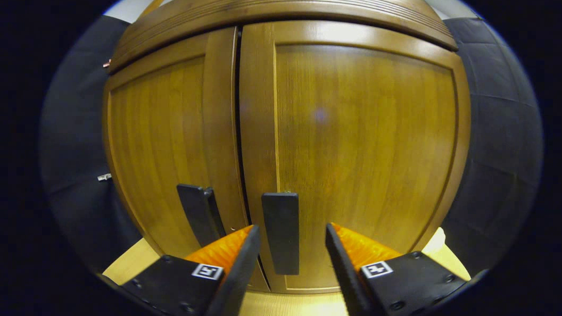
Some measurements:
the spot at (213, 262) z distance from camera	81 millimeters
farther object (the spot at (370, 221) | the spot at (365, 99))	the spot at (370, 221)
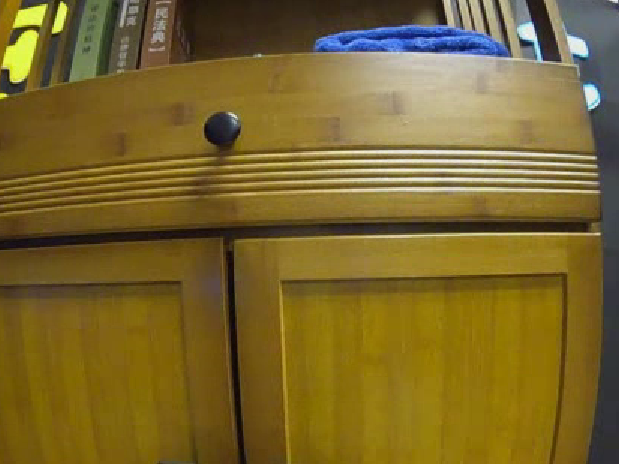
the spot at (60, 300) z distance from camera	323 millimeters
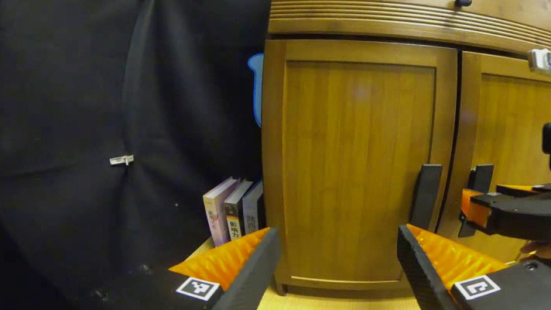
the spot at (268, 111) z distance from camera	345 millimeters
